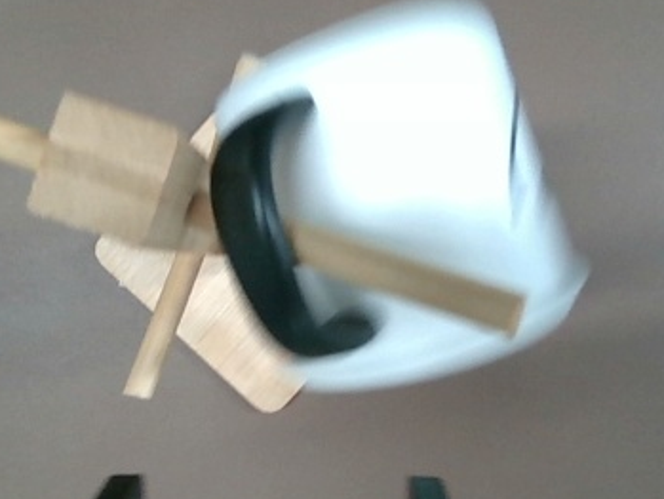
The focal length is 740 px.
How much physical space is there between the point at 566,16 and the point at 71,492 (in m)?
0.46

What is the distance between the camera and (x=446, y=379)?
0.48 meters

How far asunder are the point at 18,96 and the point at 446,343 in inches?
16.03

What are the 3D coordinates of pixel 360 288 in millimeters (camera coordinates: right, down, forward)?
(7, 9, 172)

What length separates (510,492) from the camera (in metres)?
0.48

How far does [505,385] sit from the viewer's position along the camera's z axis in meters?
0.48

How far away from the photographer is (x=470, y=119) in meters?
0.19

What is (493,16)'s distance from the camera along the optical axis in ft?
1.61

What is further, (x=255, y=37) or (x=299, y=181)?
(x=255, y=37)

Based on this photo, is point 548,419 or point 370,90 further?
point 548,419

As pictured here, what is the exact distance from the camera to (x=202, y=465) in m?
0.48

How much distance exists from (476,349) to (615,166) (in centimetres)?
34.6

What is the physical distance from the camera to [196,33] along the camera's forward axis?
1.612 ft

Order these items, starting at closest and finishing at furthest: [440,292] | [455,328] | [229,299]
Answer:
[440,292] < [455,328] < [229,299]

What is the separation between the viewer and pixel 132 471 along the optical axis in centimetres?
48.1

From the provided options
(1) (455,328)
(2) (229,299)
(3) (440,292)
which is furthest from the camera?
(2) (229,299)

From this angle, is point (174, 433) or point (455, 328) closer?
point (455, 328)

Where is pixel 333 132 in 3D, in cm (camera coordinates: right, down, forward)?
(0.0, -2.9, 18.6)

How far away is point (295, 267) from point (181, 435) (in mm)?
350

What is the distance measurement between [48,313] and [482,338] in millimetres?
375

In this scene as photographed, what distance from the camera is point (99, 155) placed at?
0.15 metres

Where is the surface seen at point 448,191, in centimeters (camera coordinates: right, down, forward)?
(3.0, -1.5, 18.9)

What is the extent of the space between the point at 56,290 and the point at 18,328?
0.04 m
